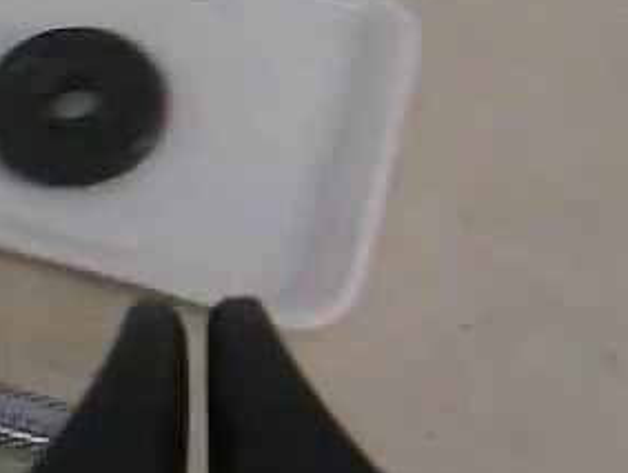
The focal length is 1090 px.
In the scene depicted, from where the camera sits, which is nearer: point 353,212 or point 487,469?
point 487,469

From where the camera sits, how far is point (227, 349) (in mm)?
105

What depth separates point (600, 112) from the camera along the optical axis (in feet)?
1.74

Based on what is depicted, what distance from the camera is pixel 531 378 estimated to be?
46.5cm

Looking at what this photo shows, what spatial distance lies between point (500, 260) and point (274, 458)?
16.20 inches

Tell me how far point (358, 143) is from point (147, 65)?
10.9 centimetres

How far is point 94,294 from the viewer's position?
0.48 meters

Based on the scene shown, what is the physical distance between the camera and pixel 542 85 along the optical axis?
21.14 inches

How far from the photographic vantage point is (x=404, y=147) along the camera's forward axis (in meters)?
0.52

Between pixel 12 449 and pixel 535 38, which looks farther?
pixel 535 38

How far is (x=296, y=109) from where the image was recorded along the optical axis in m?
0.53

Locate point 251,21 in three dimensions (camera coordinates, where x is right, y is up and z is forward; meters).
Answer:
(-0.031, 0.110, 0.554)

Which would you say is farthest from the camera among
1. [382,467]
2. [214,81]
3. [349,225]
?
[214,81]

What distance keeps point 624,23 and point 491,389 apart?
0.684ft

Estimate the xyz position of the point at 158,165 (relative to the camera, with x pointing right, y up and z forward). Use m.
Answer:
(-0.073, 0.033, 0.512)

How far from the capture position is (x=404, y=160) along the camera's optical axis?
0.52m

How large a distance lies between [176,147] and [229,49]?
0.210 ft

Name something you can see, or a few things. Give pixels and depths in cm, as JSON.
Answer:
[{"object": "black plate", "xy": [74, 103], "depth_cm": 52.6}, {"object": "tray", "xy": [278, 154], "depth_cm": 51.5}]
